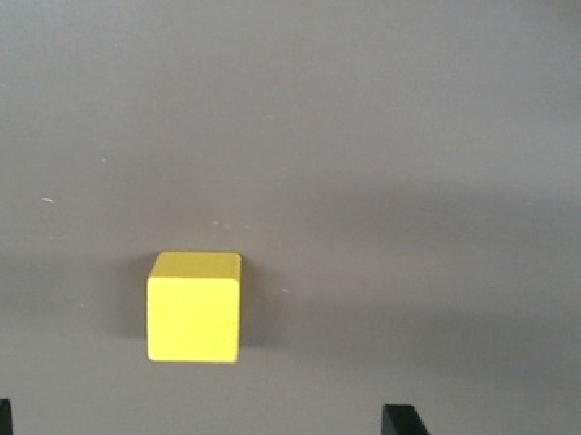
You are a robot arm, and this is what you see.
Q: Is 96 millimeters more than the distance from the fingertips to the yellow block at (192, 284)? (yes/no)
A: No
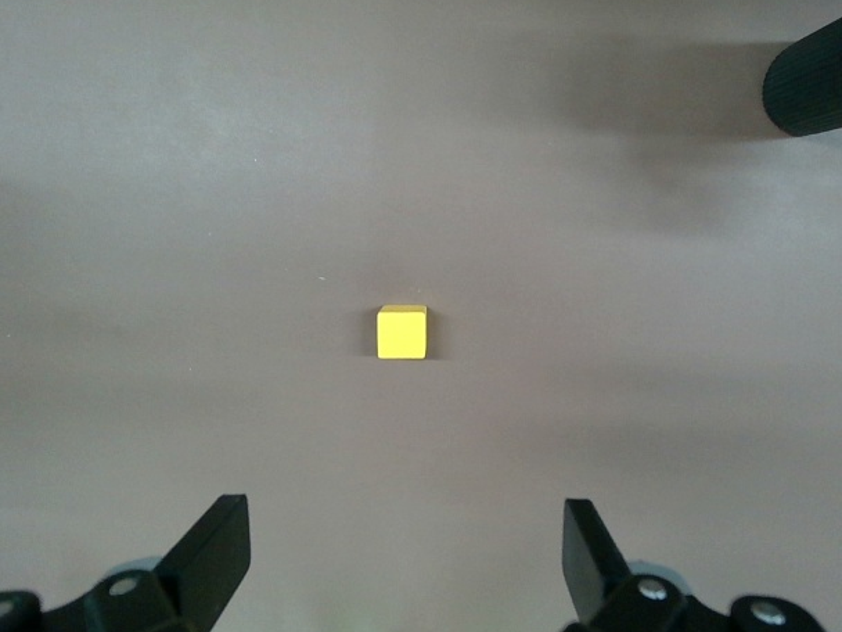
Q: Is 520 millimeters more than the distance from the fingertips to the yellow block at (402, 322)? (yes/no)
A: Yes
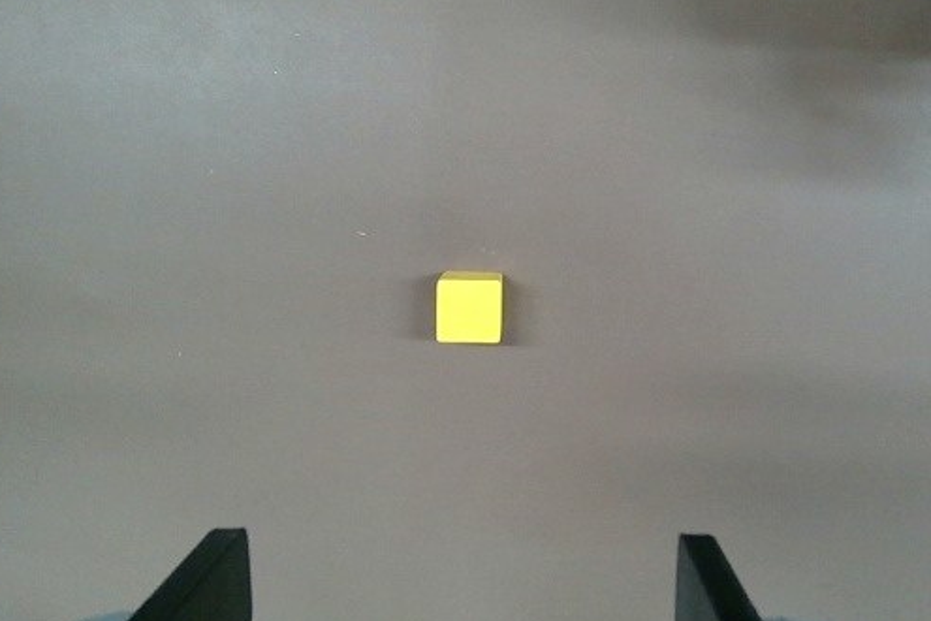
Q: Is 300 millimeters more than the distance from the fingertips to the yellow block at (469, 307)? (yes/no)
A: No
